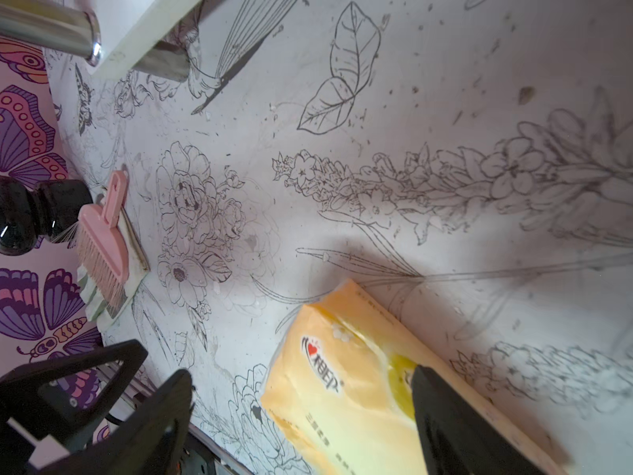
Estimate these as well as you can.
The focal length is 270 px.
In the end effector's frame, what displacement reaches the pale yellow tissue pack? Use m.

right: 0.016m / down: 0.035m / forward: 0.019m

